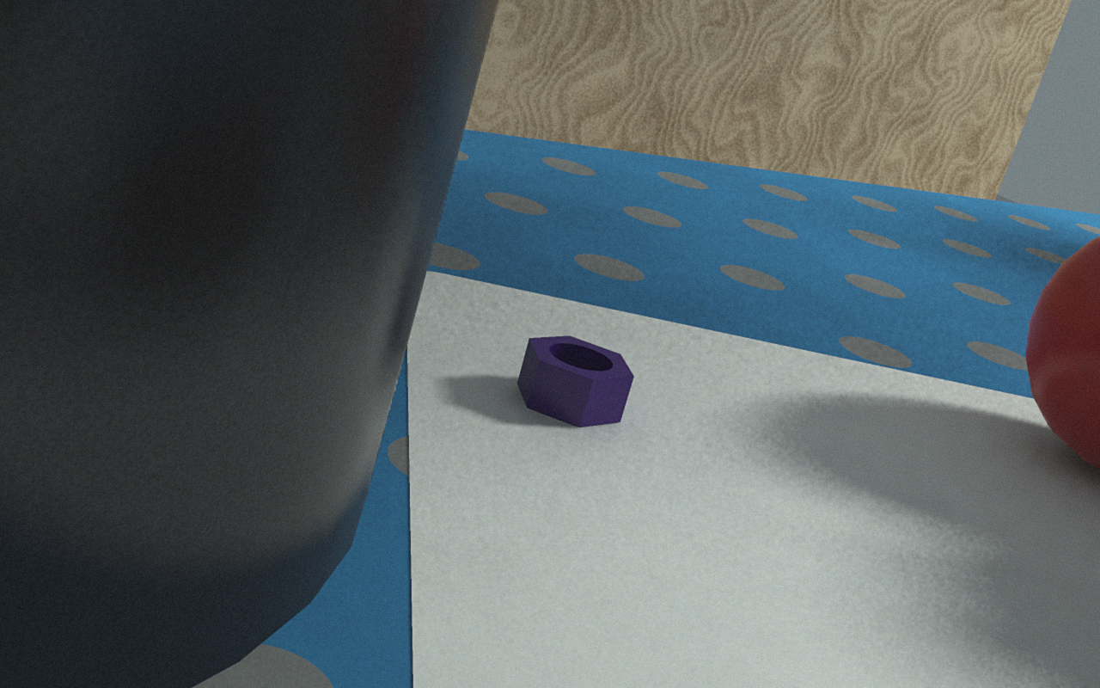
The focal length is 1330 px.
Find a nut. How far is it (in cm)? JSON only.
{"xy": [572, 384], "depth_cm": 25.0}
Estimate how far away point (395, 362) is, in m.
0.177
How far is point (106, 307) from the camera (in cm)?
11.8
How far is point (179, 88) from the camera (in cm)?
11.3
